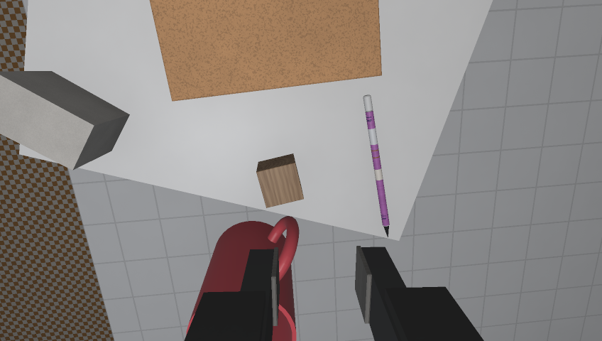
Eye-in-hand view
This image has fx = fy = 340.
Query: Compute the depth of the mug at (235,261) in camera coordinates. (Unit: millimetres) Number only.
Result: 266
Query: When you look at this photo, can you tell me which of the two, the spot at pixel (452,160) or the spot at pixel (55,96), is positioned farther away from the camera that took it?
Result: spot at pixel (452,160)
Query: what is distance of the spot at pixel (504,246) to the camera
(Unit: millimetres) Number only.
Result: 368
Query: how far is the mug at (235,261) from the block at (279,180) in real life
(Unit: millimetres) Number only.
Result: 75
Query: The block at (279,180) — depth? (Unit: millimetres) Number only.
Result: 291
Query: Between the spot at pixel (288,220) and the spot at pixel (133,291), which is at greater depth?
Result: spot at pixel (133,291)
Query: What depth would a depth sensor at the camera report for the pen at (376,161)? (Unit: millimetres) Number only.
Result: 320
